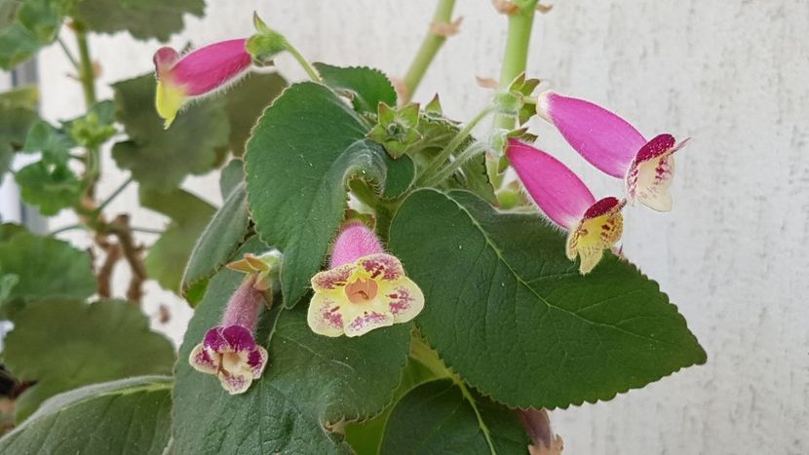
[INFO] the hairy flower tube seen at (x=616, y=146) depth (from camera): 220 millimetres
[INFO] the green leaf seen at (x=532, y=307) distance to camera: 224 millimetres
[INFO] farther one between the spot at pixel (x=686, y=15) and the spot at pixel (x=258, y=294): the spot at pixel (x=686, y=15)
